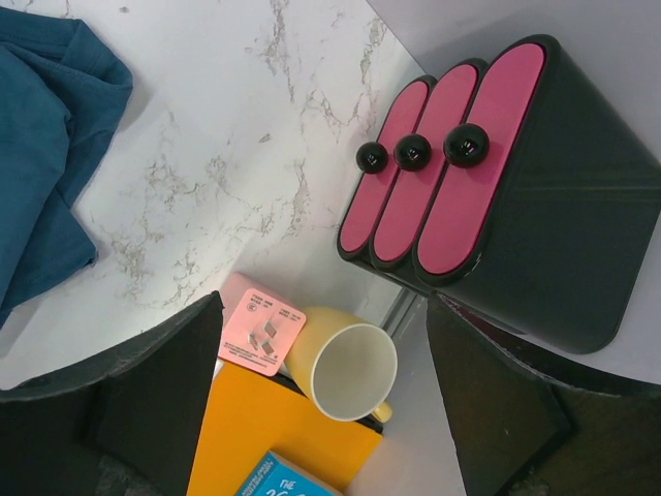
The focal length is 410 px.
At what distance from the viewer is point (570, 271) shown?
0.300 meters

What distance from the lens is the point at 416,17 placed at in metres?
0.382

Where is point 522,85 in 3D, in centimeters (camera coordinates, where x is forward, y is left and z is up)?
(27.8, -13.4, 11.3)

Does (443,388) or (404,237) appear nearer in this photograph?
(443,388)

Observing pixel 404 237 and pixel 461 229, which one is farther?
pixel 404 237

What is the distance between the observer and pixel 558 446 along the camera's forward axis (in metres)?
0.065

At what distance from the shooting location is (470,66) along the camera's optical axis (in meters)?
0.334

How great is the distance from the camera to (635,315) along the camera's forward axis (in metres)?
0.340

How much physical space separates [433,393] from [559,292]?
0.207m

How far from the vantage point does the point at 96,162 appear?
304 mm

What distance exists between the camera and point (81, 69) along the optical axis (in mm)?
288

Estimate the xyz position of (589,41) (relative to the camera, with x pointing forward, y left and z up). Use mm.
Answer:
(305, -199, 158)

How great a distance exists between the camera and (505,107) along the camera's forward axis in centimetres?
28.2

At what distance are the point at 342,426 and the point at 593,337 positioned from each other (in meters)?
0.257

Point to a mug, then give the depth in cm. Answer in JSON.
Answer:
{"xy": [346, 372], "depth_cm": 35.9}

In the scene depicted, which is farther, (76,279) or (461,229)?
(76,279)

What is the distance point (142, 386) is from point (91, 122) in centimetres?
27.0

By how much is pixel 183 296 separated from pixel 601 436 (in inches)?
13.38
